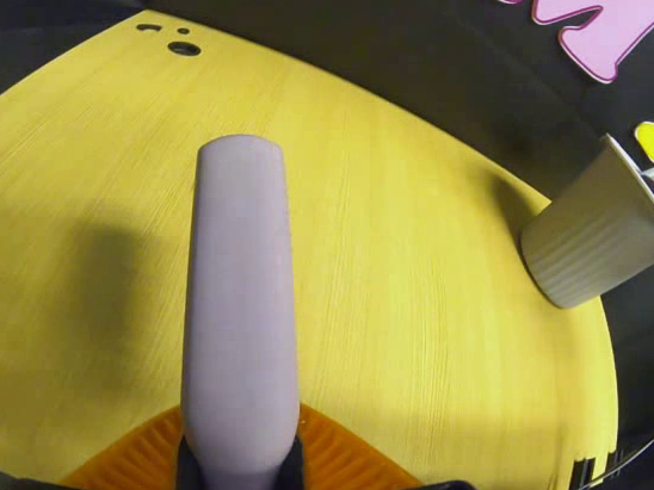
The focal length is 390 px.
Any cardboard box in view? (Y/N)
N.
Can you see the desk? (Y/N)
Y.
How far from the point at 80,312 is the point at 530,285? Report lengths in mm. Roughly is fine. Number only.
587
